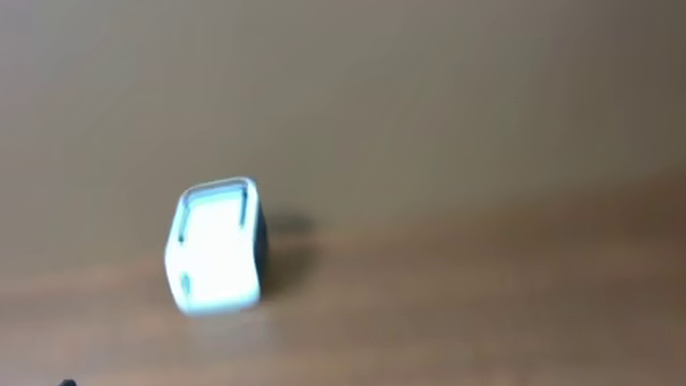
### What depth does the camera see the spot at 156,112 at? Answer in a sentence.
The spot at 156,112 lies at roughly 60.6 cm from the camera.

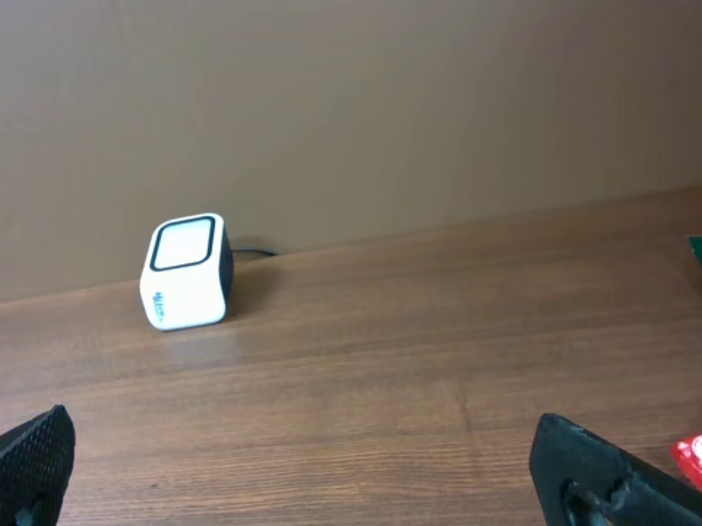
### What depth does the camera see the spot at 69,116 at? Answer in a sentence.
The spot at 69,116 lies at roughly 54.4 cm from the camera.

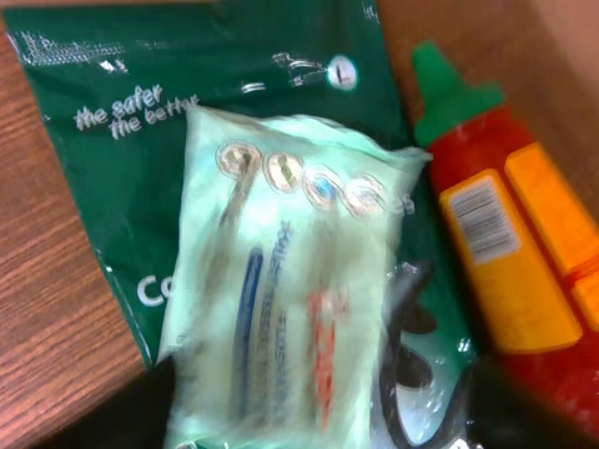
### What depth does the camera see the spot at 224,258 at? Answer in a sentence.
The spot at 224,258 lies at roughly 13.8 cm from the camera.

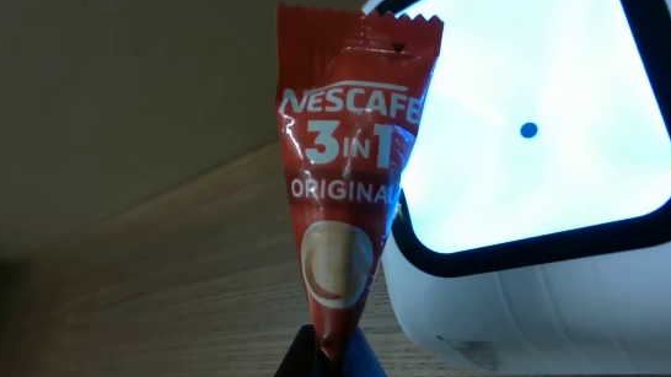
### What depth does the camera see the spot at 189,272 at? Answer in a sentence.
The spot at 189,272 lies at roughly 31.3 cm from the camera.

